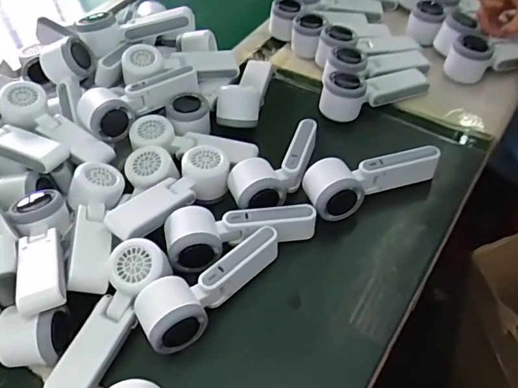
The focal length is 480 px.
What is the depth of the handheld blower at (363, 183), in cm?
57.1
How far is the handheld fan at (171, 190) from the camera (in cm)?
55.5
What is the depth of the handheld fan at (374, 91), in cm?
67.7
